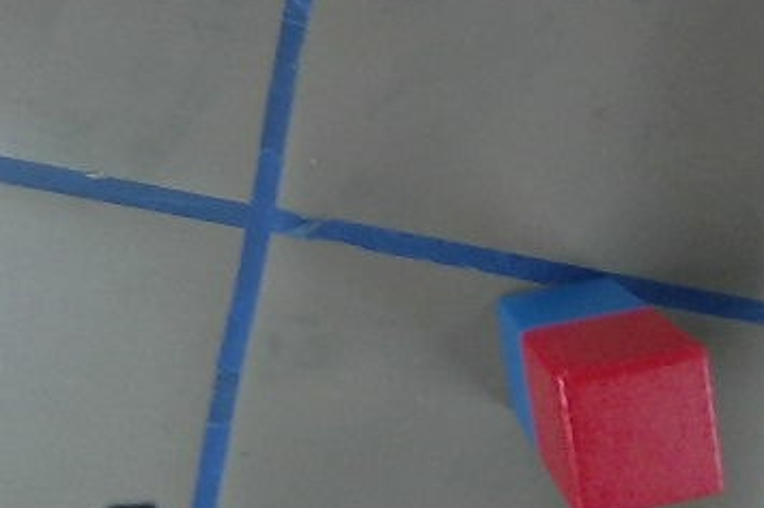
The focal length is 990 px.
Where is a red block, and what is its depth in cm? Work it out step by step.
Position in the image: (620, 386)
Edges: (537, 428), (711, 397)
Apparent size = sqrt((711 - 537)**2 + (428 - 397)**2) = 177 px
Real size ~ 6.0 cm
Distance from the camera = focal length * real size / apparent size = 990 * 6.0 / 177 = 33.6 cm
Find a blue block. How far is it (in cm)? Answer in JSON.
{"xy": [562, 304], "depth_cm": 37.8}
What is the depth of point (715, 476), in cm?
32.0
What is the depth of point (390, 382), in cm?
40.2
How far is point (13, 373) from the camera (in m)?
0.387
